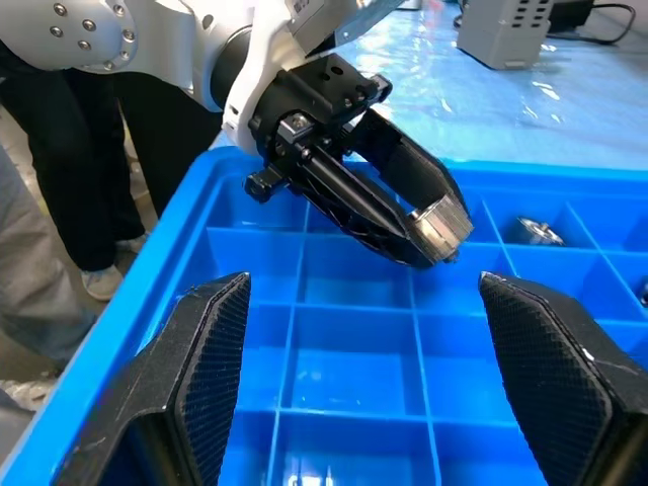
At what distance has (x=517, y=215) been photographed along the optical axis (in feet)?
0.801

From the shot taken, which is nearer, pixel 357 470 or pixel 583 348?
pixel 583 348

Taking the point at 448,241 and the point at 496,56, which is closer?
the point at 448,241

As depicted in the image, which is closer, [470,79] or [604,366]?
[604,366]

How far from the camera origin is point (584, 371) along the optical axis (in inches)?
2.51

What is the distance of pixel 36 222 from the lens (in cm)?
77.0

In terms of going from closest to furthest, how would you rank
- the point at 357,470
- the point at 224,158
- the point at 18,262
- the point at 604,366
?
the point at 604,366, the point at 357,470, the point at 224,158, the point at 18,262

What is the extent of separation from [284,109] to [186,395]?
13.3 cm

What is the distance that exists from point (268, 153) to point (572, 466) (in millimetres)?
151

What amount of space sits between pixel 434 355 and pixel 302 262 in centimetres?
8.0

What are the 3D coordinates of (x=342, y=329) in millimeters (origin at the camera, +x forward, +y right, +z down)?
(185, 11, 40)

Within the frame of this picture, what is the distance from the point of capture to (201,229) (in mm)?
206

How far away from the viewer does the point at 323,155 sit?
164 mm

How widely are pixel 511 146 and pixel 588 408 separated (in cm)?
36.7

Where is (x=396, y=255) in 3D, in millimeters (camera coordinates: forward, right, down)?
(170, 33, 5)

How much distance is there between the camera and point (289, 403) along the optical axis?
0.168 metres

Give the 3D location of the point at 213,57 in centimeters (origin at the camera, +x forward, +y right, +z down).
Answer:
(19.3, -5.1, -9.1)

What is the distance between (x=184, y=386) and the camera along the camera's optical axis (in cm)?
6.2

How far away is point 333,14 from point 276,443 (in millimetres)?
167

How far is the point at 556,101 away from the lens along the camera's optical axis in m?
0.470

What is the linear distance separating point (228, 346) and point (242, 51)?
6.13 inches

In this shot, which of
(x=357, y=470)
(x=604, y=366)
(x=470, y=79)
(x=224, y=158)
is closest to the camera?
(x=604, y=366)

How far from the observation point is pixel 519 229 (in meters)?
0.237
